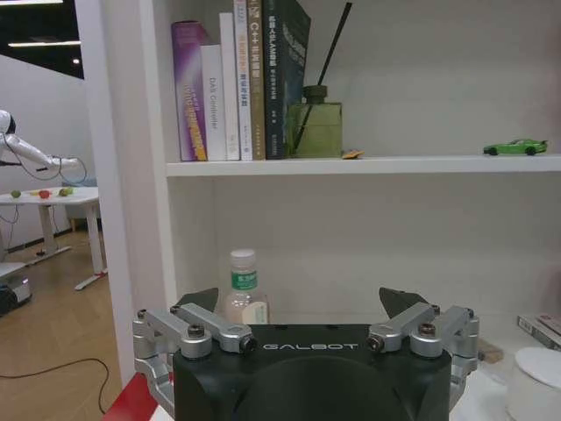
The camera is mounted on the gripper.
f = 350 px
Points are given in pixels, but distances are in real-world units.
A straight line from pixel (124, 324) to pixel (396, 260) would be 64 centimetres long.
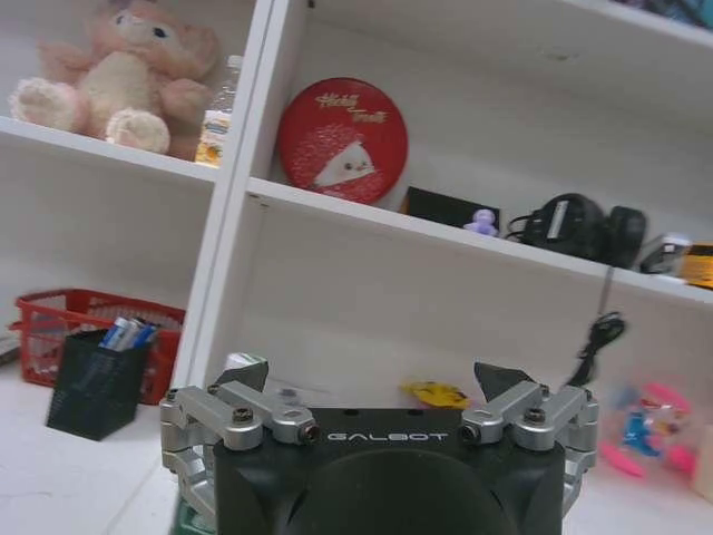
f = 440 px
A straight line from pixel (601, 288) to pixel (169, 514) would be 81 centimetres long.
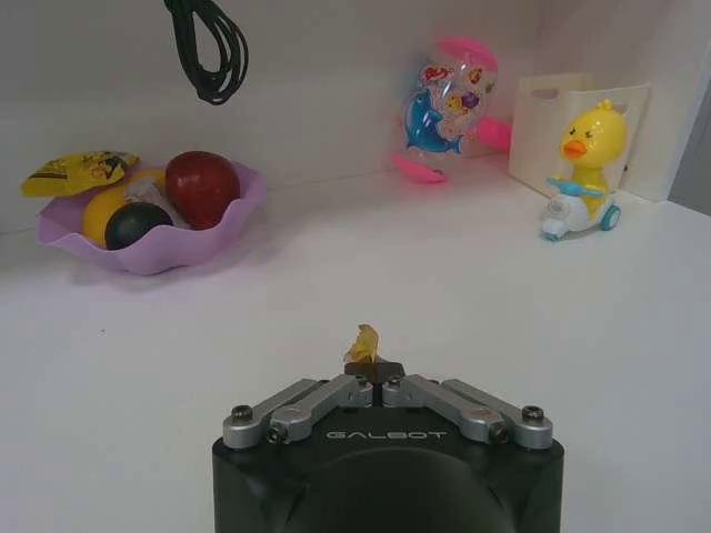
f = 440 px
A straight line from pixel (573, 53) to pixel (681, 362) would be 44 centimetres long.
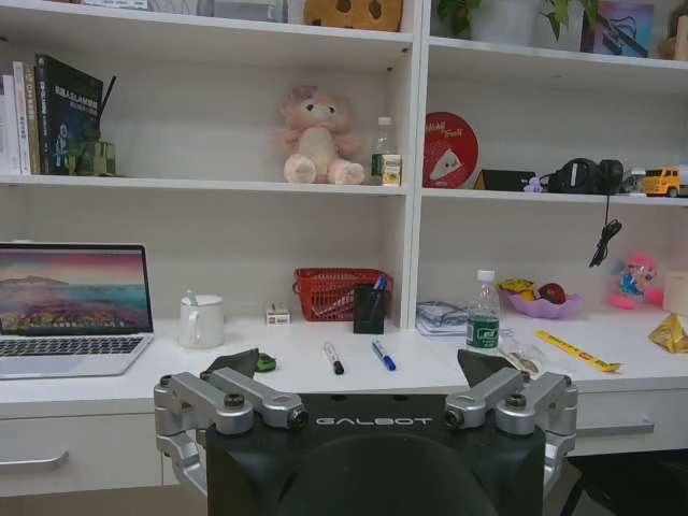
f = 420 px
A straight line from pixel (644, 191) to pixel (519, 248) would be 37 centimetres long.
